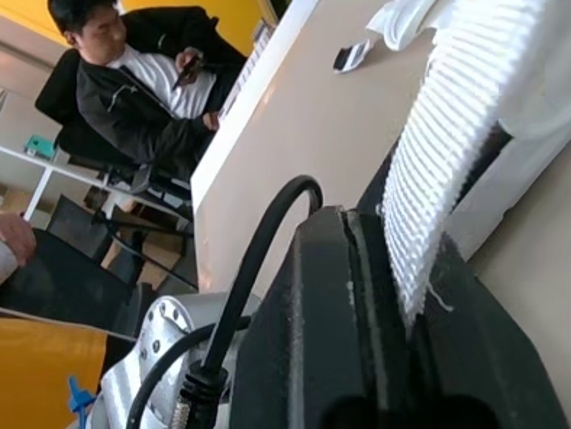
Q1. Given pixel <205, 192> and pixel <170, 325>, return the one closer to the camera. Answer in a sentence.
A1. Between pixel <205, 192> and pixel <170, 325>, the one closer to the camera is pixel <170, 325>.

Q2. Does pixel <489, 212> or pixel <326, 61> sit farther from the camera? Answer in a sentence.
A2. Between pixel <489, 212> and pixel <326, 61>, the more distant from the lens is pixel <326, 61>.

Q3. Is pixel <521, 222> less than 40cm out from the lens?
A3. yep

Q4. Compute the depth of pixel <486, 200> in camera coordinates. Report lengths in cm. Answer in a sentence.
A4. The range from the camera to pixel <486, 200> is 23.5cm.

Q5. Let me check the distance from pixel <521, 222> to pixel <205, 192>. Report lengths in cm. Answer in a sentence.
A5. The vector from pixel <521, 222> to pixel <205, 192> has a length of 53.3cm.

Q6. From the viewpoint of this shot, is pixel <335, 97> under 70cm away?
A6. yep

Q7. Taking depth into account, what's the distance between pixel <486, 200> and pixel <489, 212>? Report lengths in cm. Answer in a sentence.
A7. The straight-line distance between pixel <486, 200> and pixel <489, 212> is 0.6cm.

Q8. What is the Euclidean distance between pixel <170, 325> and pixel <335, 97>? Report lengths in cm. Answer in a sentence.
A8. The distance of pixel <170, 325> from pixel <335, 97> is about 26.1cm.

